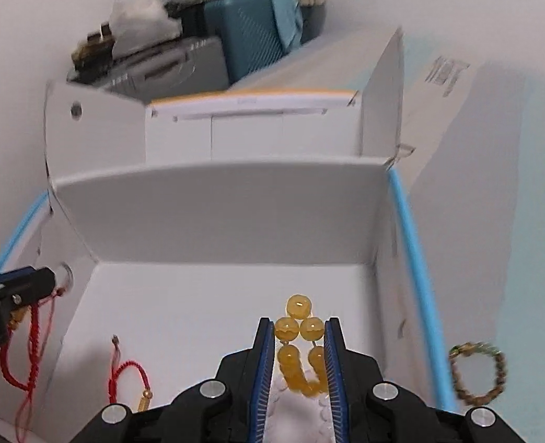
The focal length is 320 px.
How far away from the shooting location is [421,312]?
0.143 m

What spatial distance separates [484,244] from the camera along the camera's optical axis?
309 mm

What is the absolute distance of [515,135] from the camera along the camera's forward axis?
50.3cm

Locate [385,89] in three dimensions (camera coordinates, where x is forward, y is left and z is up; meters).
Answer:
(0.272, -0.103, 0.126)

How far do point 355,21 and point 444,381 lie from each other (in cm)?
125.9

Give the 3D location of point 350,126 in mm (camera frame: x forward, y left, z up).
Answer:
(449, -112, 141)

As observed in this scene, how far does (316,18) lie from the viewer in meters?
1.102

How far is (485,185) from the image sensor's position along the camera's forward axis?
393 mm

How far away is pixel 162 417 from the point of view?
0.062m

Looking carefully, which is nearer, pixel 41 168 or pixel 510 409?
pixel 510 409

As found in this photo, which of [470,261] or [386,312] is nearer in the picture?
[386,312]

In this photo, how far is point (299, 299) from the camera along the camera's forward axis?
12.5 centimetres

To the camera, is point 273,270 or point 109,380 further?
point 273,270

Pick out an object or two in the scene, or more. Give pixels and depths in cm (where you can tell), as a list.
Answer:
- pale pink bead bracelet (294,432)
- brown-green bead bracelet (477,375)
- box (221,208): 28.1 cm
- small gold charm (144,403)

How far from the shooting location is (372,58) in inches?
32.48

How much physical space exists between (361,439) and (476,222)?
14.42 inches

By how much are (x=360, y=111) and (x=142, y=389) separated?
17.44 inches

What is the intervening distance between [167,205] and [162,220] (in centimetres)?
2.0
